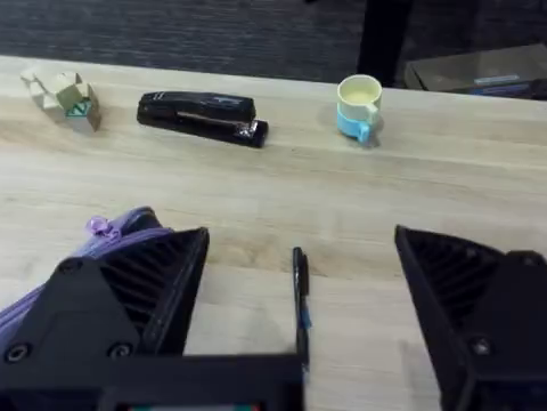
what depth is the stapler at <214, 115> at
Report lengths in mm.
Approx. 542 mm.

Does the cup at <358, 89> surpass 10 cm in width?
No.

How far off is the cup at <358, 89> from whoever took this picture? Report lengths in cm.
Approx. 54.0 cm.

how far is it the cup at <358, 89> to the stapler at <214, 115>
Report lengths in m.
Approx. 0.189 m.

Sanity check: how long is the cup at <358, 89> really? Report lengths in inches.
Approx. 3.2 in.

